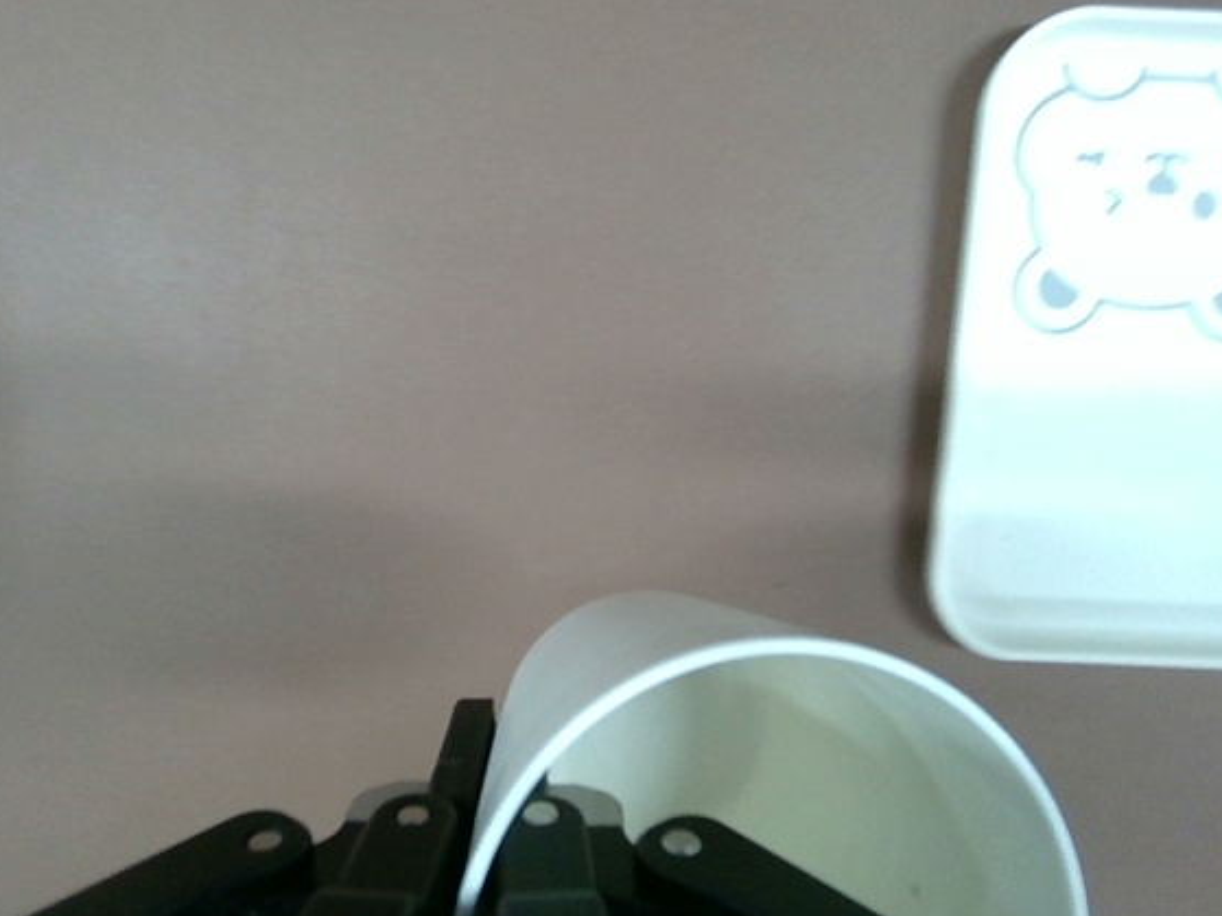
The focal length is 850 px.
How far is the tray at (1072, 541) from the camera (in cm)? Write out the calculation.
Actual span ≈ 22.4 cm
Edge pixels: (1085, 7), (1085, 663)
Span in pixels = 663 - 7 = 656 px
Distance from the camera = focal length × actual span / span in pixels = 850 × 22.4 / 656 = 29.0 cm
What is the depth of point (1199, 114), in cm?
28.4
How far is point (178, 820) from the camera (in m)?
0.328
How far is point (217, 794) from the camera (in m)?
0.327
